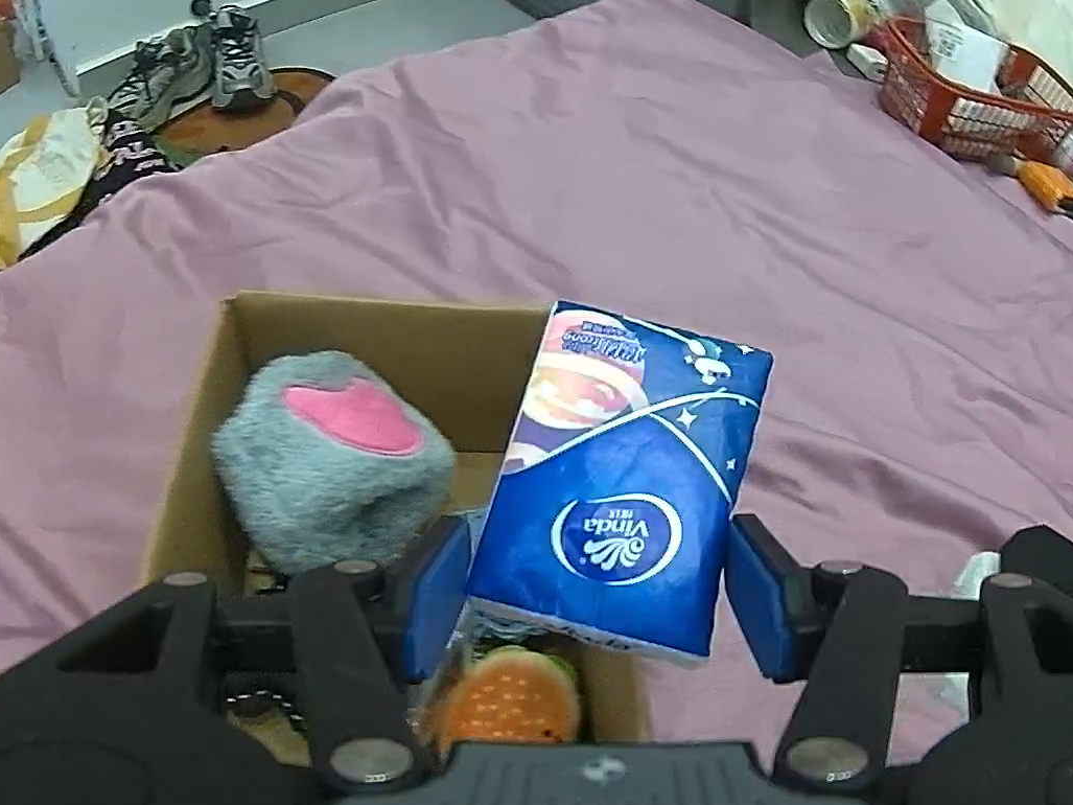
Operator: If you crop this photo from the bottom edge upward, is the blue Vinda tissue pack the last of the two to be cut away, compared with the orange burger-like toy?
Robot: yes
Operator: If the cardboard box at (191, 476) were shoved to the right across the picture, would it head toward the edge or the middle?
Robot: the middle
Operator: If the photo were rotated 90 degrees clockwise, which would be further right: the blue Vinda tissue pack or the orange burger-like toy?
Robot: the blue Vinda tissue pack
